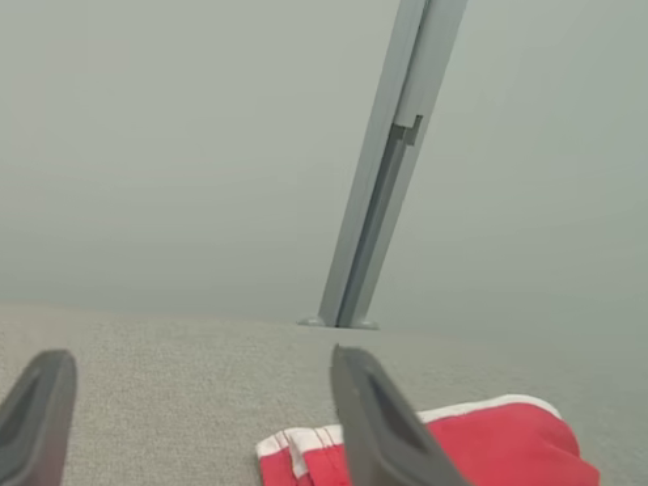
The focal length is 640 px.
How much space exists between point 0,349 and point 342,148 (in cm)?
48.4

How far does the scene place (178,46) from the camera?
25.87 inches

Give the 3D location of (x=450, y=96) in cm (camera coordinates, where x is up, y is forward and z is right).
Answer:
(16.4, 79.1, 13.7)

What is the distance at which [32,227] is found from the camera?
660 millimetres

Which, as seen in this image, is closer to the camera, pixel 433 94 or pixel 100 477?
pixel 100 477

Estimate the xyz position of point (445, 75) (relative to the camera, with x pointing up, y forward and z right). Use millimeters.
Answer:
(185, 780, 129)

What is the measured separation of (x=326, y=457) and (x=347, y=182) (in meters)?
0.529

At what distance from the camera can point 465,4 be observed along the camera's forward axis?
756mm

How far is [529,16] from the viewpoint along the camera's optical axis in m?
0.782

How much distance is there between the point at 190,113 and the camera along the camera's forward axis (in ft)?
2.242

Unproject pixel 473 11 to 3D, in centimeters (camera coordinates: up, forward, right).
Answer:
(24.7, 76.3, 15.4)

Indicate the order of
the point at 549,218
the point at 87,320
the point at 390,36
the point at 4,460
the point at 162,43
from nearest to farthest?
the point at 4,460
the point at 87,320
the point at 162,43
the point at 390,36
the point at 549,218

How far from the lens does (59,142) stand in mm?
642

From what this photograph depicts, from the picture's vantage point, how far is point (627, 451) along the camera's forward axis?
0.416m

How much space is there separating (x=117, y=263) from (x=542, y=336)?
1.977 feet

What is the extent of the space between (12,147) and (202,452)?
45.8cm

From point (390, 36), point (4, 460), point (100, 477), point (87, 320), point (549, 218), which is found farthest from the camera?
point (549, 218)

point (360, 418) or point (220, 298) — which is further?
point (220, 298)

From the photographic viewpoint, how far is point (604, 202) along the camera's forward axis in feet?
2.958

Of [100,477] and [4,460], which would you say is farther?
[100,477]

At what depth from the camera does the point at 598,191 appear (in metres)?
0.895

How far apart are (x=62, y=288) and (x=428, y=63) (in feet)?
1.576

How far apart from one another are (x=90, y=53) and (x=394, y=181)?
0.376m
